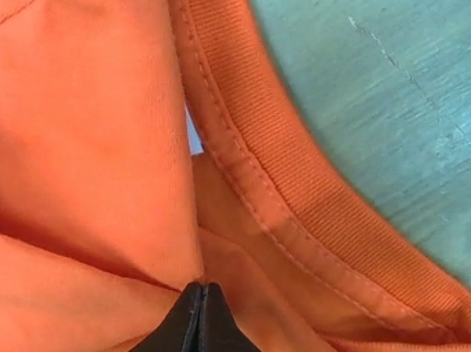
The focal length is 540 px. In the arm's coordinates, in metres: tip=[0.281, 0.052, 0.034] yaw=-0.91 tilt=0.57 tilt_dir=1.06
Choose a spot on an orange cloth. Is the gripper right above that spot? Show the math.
Orange cloth: pixel (2, 212)
Going straight down, the gripper lands at: (209, 285)
Error right in the image ~ -0.065 m
Error up in the image ~ 0.018 m
Image right, in the arm's axes = (cos(yaw), sin(yaw)) = (cos(-0.91), sin(-0.91)) = (0.614, -0.790)
Image up, in the arm's axes = (-sin(yaw), cos(yaw)) = (0.790, 0.614)
Move = error right * image right + error up * image up = -0.065 * (0.614, -0.790) + 0.018 * (0.790, 0.614) = (-0.026, 0.062) m
Goal = tip + move = (0.281, 0.052) + (-0.026, 0.062) = (0.255, 0.114) m
Length of the move = sqrt((-0.026)**2 + 0.062**2) = 0.067 m
Lined up (within 0.02 m)? 0.067 >= 0.02, so no
